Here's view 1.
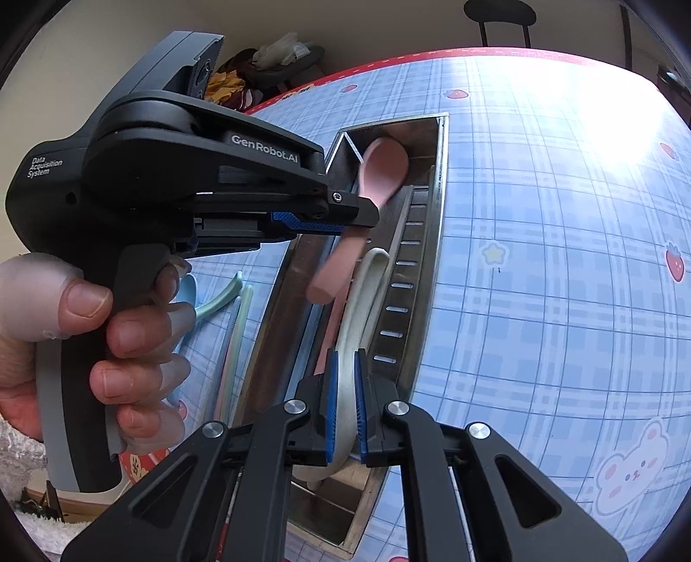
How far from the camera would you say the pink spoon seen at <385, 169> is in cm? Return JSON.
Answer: {"estimate_cm": 19.1}
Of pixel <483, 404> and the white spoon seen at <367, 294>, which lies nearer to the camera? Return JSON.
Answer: {"estimate": "pixel <483, 404>"}
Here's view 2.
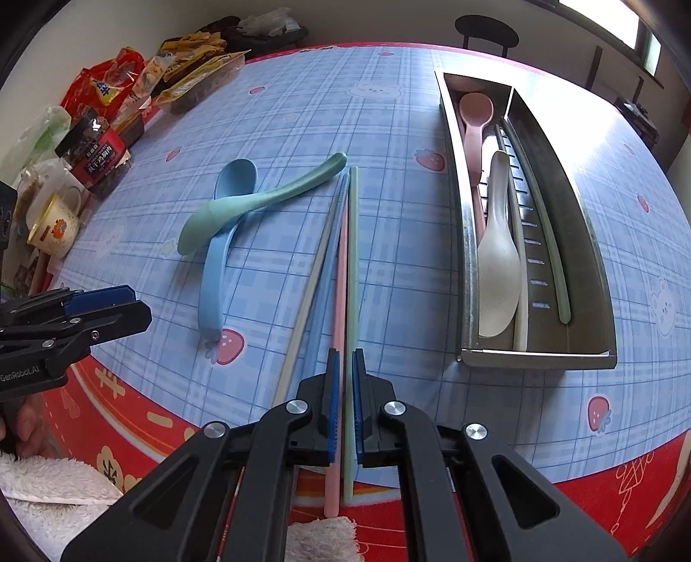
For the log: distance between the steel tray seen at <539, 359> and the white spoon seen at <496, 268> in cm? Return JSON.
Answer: {"estimate_cm": 6.1}
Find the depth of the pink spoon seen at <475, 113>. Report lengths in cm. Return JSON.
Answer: {"estimate_cm": 19.8}
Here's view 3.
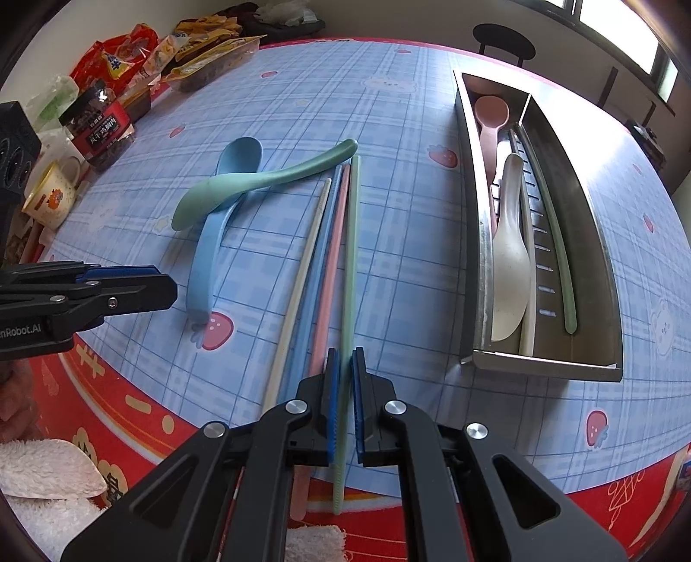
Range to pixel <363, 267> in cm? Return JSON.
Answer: {"estimate_cm": 15.1}
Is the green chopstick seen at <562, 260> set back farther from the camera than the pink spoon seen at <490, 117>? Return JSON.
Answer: {"estimate": false}
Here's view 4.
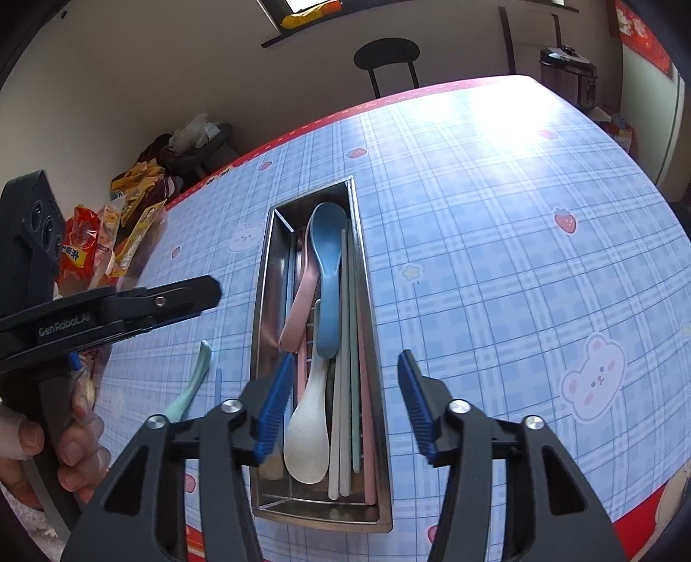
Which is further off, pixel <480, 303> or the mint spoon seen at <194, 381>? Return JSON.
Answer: {"estimate": "mint spoon seen at <194, 381>"}
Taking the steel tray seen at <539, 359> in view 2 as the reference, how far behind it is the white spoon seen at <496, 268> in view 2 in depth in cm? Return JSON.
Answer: {"estimate_cm": 4.4}
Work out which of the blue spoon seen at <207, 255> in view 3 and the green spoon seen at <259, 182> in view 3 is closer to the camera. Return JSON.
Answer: {"estimate": "blue spoon"}
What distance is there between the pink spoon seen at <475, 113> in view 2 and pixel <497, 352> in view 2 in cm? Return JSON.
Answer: {"estimate_cm": 23.4}
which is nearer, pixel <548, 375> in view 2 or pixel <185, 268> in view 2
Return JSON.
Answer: {"estimate": "pixel <548, 375> in view 2"}
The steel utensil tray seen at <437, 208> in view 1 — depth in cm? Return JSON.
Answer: {"estimate_cm": 13.1}
